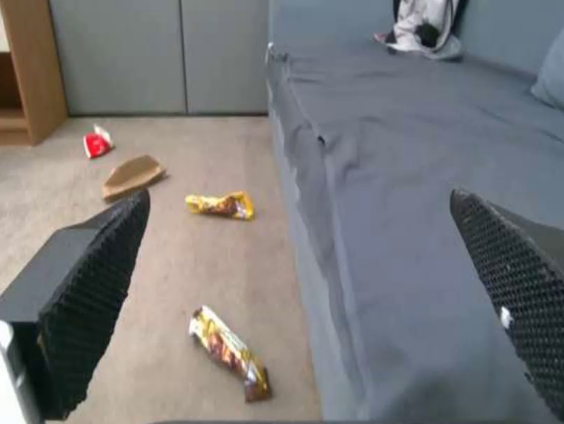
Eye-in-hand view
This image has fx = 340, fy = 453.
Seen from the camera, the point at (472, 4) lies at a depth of 1.10m.
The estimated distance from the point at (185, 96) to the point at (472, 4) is 1.23m.
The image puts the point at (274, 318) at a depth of 0.71m.
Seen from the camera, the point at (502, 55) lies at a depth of 0.99m.
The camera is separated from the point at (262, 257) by 0.86m.
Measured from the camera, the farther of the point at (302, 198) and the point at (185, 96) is the point at (185, 96).
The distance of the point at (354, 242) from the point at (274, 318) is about 0.39m.
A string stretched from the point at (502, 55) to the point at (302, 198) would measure 0.85m.
